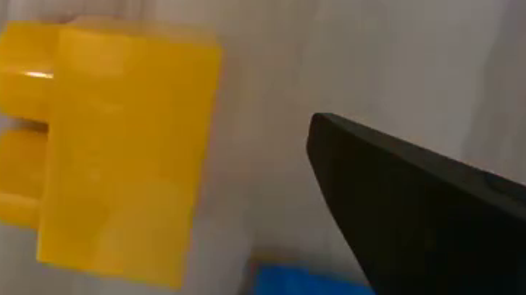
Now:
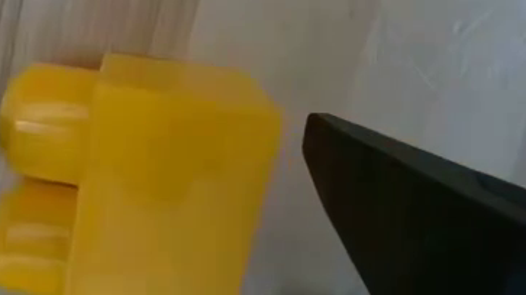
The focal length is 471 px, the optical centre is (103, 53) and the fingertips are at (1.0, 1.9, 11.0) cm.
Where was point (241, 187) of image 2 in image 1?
[188, 120]
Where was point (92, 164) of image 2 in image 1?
[60, 104]
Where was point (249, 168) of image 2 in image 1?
[194, 102]
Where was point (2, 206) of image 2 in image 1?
out of view
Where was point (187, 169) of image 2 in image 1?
[141, 105]
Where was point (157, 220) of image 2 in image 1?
[116, 152]
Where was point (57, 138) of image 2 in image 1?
[32, 83]
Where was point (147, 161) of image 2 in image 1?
[105, 99]
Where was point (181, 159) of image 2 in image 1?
[135, 96]
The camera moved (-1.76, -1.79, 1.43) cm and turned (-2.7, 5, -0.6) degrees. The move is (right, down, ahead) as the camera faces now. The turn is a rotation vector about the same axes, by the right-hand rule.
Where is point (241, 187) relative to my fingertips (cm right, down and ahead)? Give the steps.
Same point in image 1: (188, 120)
Lens distortion: small
Without the rotation = (188, 120) rotated by (2.7, -5, 0.6) degrees = (145, 97)
Disparity in x = 145 - 241 = -96 px
Pixels from centre = 145 - 103 = 42 px
Depth = (focal length · move right - pixels from centre · move ahead) / disparity = (471 · (-1.76) - 42 · 1.43) / (-96) = (-828.96 - 60.06) / (-96) = -889.02 / (-96) = 9.3 cm
Right of the camera = (x - centre x) · depth / focal length = (241 - 103) · 9.3 / 471 = 2.7 cm
Down from the camera = (y - centre y) · depth / focal length = (187 - 53) · 9.3 / 471 = 2.6 cm
Offset = (right, down, depth) - fingertips = (2.7, 2.6, 9.3) - (1.0, 1.9, 11.0) = (1.7, 0.7, -1.7) cm
Between the fingers? yes
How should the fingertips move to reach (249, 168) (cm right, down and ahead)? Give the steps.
Same point in image 1: (194, 102)
Lens distortion: small
Without the rotation = (194, 102) rotated by (2.7, -5, 0.6) degrees = (151, 80)
Disparity in x = 151 - 249 = -98 px
Pixels from centre = 151 - 103 = 48 px
Depth = (focal length · move right - pixels from centre · move ahead) / disparity = (471 · (-1.76) - 48 · 1.43) / (-98) = (-828.96 - 68.64) / (-98) = -897.6 / (-98) = 9.2 cm
Right of the camera = (x - centre x) · depth / focal length = (249 - 103) · 9.2 / 471 = 2.9 cm
Down from the camera = (y - centre y) · depth / focal length = (168 - 53) · 9.2 / 471 = 2.2 cm
Offset = (right, down, depth) - fingertips = (2.9, 2.2, 9.2) - (1.0, 1.9, 11.0) = (1.9, 0.3, -1.8) cm
Between the fingers? yes
